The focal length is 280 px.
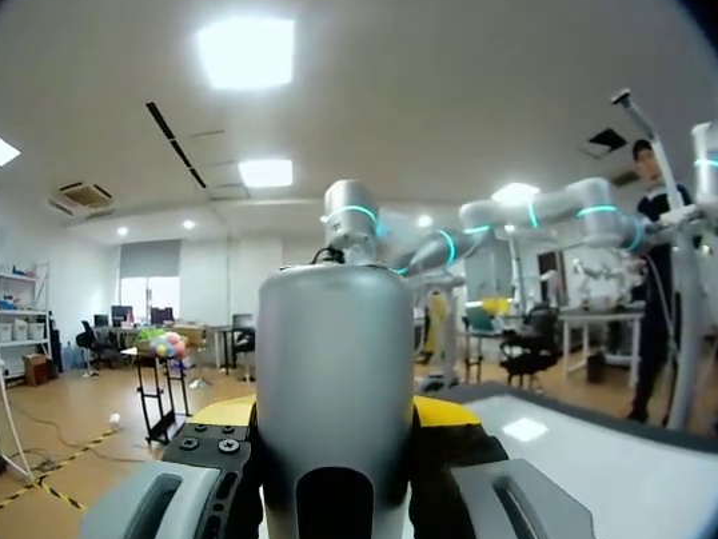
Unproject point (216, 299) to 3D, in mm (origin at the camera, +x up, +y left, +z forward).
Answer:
(-506, 2422, 4388)

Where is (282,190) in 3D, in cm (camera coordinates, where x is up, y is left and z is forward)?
(109.6, 103.9, 367.4)

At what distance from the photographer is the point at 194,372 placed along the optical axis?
12.693 ft

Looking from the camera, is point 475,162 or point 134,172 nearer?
point 134,172

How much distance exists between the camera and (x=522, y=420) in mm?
453

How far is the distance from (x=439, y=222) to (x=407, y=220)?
14.382 feet

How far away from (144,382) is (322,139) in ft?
12.192

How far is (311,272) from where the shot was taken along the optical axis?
0.077 metres

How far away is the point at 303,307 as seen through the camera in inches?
2.85

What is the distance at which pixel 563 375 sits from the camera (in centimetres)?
256.2

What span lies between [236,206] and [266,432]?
164.40 inches

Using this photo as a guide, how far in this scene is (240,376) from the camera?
3961mm

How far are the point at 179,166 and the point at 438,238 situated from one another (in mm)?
3044

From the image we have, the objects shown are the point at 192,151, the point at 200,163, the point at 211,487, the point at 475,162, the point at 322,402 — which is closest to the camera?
the point at 211,487

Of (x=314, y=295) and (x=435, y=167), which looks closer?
(x=314, y=295)

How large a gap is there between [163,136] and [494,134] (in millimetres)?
3265

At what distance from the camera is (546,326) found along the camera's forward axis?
2624 mm

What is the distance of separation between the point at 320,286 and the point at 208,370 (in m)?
5.164

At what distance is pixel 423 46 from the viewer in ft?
4.686

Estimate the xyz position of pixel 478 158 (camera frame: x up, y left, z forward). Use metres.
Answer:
(1.339, -1.449, 3.006)

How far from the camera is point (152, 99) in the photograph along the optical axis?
4.725 feet

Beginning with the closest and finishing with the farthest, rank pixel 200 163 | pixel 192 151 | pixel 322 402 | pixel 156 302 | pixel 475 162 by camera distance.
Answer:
pixel 322 402, pixel 192 151, pixel 200 163, pixel 475 162, pixel 156 302

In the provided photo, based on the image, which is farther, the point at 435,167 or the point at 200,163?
the point at 435,167
